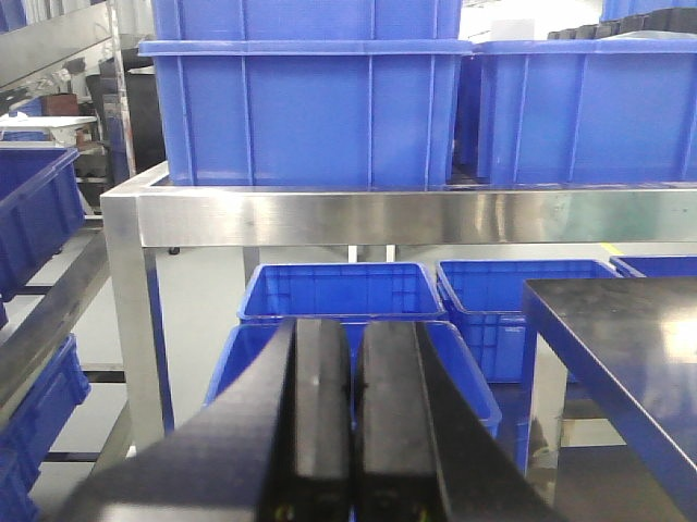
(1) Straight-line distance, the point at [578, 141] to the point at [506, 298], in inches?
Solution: Looks like 34.9in.
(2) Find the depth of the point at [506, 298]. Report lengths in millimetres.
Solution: Approximately 1455mm.
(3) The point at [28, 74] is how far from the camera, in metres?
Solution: The depth is 0.862m.
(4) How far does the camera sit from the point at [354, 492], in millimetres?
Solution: Looks like 79mm.
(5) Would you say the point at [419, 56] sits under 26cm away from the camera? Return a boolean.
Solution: False
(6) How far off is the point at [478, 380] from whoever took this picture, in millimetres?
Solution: The point at [478, 380] sits about 854mm away.
